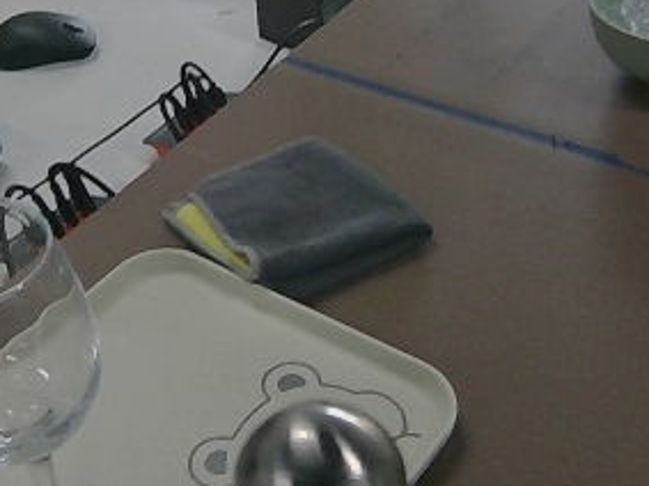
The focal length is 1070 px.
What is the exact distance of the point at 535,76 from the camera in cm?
84.3

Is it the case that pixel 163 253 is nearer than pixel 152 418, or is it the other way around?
pixel 152 418

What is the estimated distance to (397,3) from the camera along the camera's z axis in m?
0.975

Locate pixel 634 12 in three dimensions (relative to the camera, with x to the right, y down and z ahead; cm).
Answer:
(24.0, -18.0, 83.9)

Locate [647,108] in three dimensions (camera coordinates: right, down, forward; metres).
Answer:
(0.237, -0.099, 0.798)

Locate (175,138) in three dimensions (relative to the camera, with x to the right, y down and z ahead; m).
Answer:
(-0.126, -0.088, 0.895)

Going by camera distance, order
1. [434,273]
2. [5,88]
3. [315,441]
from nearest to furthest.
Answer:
[315,441], [434,273], [5,88]

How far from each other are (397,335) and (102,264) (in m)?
0.194

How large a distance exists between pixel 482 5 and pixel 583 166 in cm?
24.8

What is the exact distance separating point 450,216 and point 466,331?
11.2cm

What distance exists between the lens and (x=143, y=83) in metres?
0.986

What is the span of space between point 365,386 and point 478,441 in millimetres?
66

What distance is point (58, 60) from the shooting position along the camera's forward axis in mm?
1032

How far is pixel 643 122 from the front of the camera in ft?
2.575

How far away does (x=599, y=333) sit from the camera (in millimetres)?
646

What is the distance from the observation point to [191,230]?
26.97 inches

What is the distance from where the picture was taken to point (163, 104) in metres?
0.926

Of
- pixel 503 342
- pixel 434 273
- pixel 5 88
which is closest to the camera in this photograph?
pixel 503 342

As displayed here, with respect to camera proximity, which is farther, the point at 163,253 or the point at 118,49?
the point at 118,49

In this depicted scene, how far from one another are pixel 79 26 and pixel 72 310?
0.732 metres

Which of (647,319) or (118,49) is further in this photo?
(118,49)

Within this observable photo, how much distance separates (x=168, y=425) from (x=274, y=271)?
0.392ft

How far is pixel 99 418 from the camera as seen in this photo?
58.4 centimetres
